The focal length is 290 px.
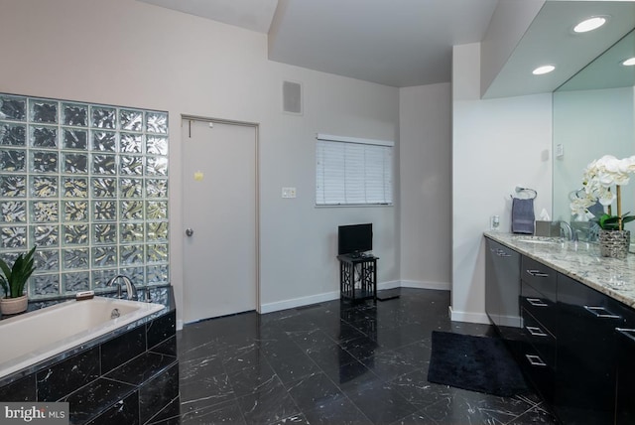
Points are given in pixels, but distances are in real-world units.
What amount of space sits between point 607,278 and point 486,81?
208 cm

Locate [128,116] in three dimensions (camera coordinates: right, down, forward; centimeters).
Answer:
(-169, -85, 262)

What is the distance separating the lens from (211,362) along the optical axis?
87.7 inches

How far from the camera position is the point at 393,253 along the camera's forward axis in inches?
162

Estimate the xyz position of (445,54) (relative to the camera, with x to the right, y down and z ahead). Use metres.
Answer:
(1.37, -1.69, 3.13)

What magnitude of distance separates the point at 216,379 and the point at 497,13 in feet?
11.4

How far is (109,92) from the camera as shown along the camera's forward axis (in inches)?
99.6

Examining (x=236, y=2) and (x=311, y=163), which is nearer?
(x=236, y=2)

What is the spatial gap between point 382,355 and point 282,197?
6.24 feet

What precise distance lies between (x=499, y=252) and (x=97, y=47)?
149 inches

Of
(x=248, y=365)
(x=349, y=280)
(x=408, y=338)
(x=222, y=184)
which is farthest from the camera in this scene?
(x=349, y=280)

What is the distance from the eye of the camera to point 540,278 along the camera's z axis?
5.49 ft

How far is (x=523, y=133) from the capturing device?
2.79 meters

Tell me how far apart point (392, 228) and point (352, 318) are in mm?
1504

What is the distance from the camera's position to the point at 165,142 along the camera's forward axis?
277cm

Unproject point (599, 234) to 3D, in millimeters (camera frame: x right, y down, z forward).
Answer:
(1686, 133, 1754)

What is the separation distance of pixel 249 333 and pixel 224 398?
943 mm

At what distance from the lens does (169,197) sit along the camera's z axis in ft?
9.14

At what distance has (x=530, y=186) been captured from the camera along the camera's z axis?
9.16ft

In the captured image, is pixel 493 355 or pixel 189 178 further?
pixel 189 178

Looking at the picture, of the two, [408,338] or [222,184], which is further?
[222,184]

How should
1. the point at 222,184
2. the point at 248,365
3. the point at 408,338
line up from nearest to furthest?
1. the point at 248,365
2. the point at 408,338
3. the point at 222,184

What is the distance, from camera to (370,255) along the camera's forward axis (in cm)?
385
